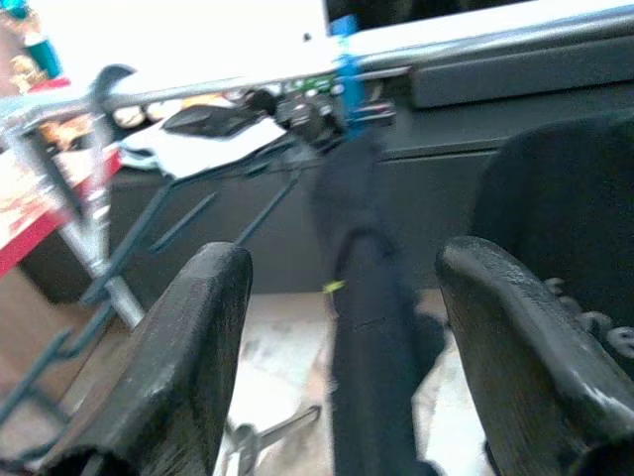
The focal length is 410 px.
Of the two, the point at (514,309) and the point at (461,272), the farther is the point at (461,272).
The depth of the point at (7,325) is 94 cm.
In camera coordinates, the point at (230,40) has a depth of 97 cm.
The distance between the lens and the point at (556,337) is 6 cm.
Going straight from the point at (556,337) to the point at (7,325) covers 119 cm.
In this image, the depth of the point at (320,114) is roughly 79 cm.
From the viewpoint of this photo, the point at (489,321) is 7 cm away.
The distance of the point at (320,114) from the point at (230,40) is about 38 cm.
